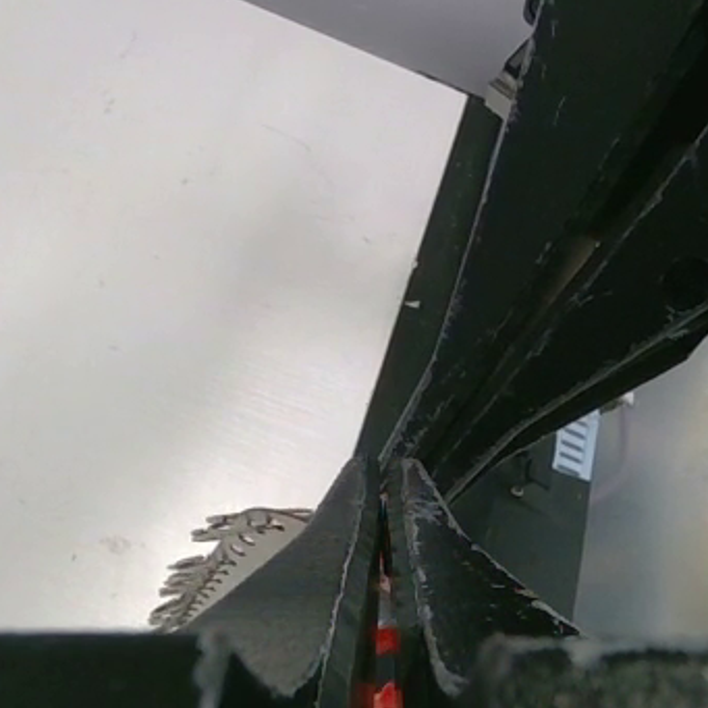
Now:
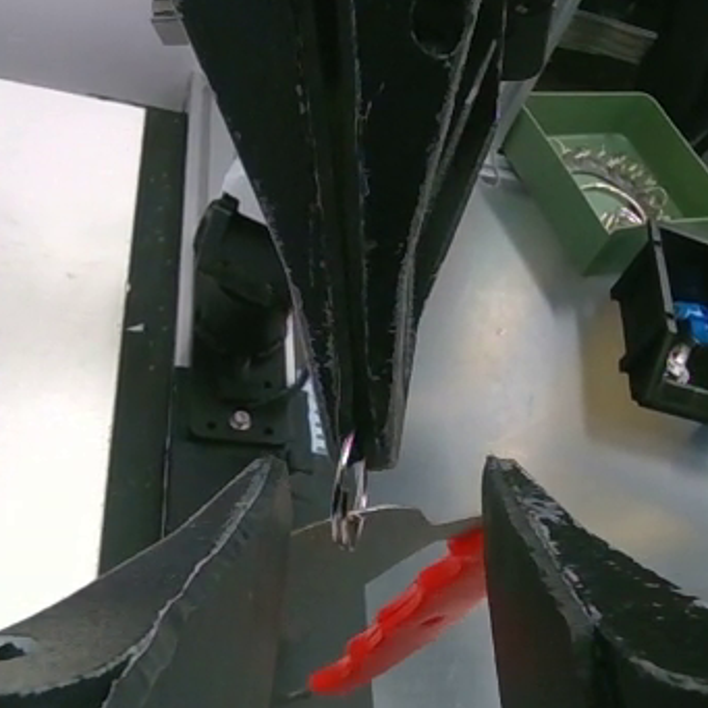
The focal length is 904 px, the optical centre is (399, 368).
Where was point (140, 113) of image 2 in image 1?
[462, 99]
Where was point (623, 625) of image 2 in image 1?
on the gripper
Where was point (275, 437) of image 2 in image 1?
[519, 443]
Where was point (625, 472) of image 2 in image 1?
out of view
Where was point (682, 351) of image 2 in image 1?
out of view
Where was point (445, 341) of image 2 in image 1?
out of view
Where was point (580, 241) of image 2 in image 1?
out of view
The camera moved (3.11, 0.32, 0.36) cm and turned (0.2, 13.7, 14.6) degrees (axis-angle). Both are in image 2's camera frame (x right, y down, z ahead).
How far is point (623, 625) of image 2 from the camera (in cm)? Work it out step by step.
Same point in image 1: it moves with the camera, so can't triangulate
Depth by eye ≈ 7.9 cm
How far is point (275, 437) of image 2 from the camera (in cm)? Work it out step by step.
Same point in image 1: (519, 443)
Lens distortion: small
With the camera's turn undone = (519, 443) rotated by (-0.2, -13.7, -14.6) degrees = (320, 441)
Parallax in x = 320 - 275 = 45 px
Pixels from centre = 320 - 399 = -79 px
Depth = (focal length · move right - pixels from centre · move ahead) / parallax = (904 · 3.11 - (-79) · 0.36) / 45 = (2811.44 - (-28.44)) / 45 = 2839.88 / 45 = 63.1 cm
